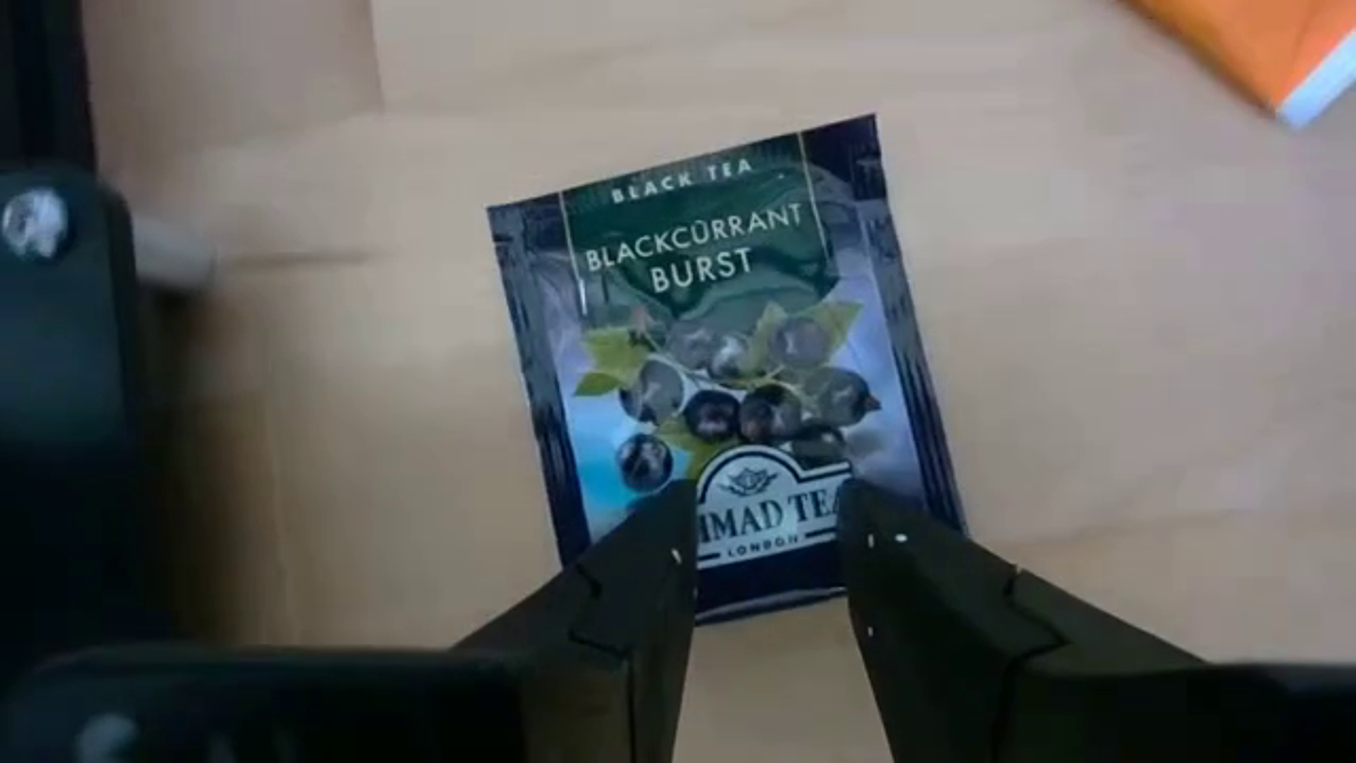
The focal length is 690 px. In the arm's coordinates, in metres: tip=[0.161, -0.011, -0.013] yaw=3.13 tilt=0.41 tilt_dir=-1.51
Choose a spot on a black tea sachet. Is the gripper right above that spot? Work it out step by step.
Black tea sachet: pixel (721, 338)
Where the gripper would land: (747, 509)
Gap right in the image ≈ -0.004 m
Gap up in the image ≈ 0.027 m
Image right, in the arm's axes = (cos(yaw), sin(yaw)) = (cos(3.13), sin(3.13)) = (-1.000, 0.012)
Image up, in the arm's axes = (-sin(yaw), cos(yaw)) = (-0.012, -1.000)
Move = gap right × image right + gap up × image up = -0.004 × (-1.000, 0.012) + 0.027 × (-0.012, -1.000) = (0.004, -0.027) m
Goal = tip + move = (0.161, -0.011) + (0.004, -0.027) = (0.165, -0.038) m
Length of the move = √(0.004² + (-0.027)²) = 0.027 m
Lined up (within 0.02 m)? 0.027 ≥ 0.02, so no
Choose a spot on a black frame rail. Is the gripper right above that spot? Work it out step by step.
Black frame rail: pixel (62, 318)
Where the gripper would land: (747, 509)
Gap right in the image ≈ -0.100 m
Gap up in the image ≈ 0.029 m
Image right, in the arm's axes = (cos(yaw), sin(yaw)) = (cos(3.13), sin(3.13)) = (-1.000, 0.012)
Image up, in the arm's axes = (-sin(yaw), cos(yaw)) = (-0.012, -1.000)
Move = gap right × image right + gap up × image up = -0.100 × (-1.000, 0.012) + 0.029 × (-0.012, -1.000) = (0.100, -0.030) m
Goal = tip + move = (0.161, -0.011) + (0.100, -0.030) = (0.261, -0.041) m
Length of the move = √(0.100² + (-0.030)²) = 0.104 m
Lined up (within 0.02 m)? 0.104 ≥ 0.02, so no
